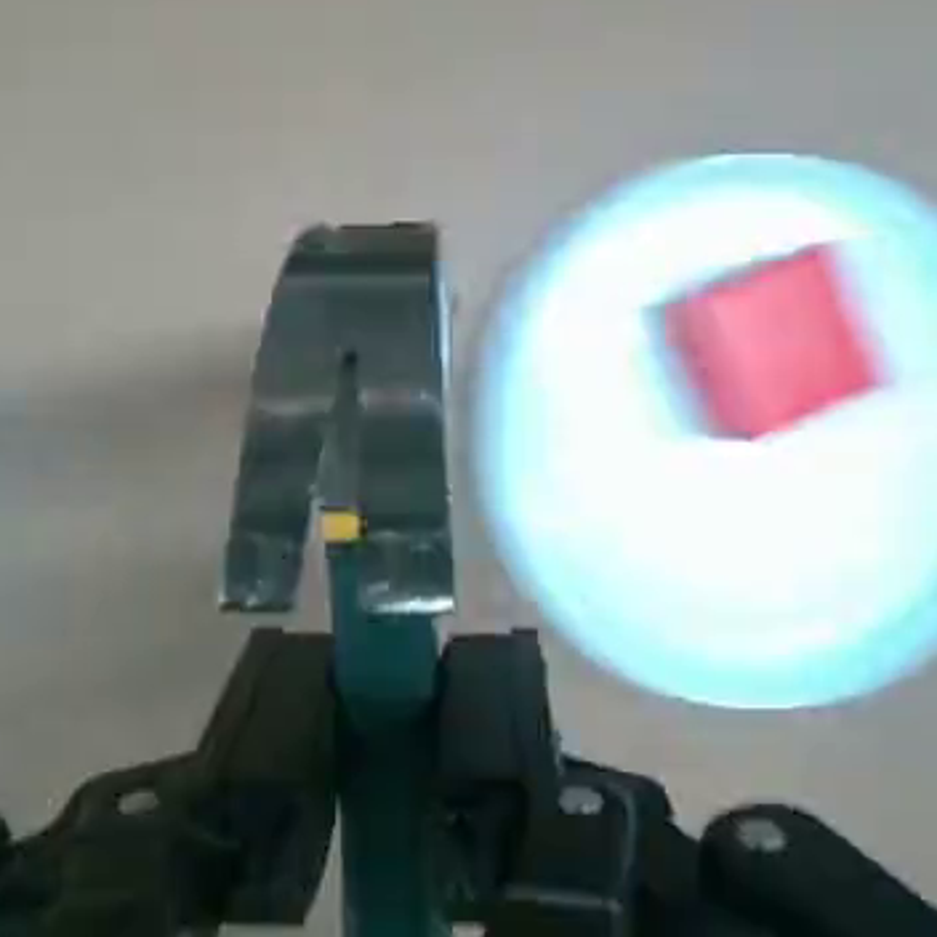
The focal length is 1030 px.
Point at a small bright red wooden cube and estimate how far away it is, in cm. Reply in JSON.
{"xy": [767, 344], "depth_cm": 31.4}
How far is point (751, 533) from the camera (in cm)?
35.3
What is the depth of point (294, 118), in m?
0.348
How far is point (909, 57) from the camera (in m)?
0.361
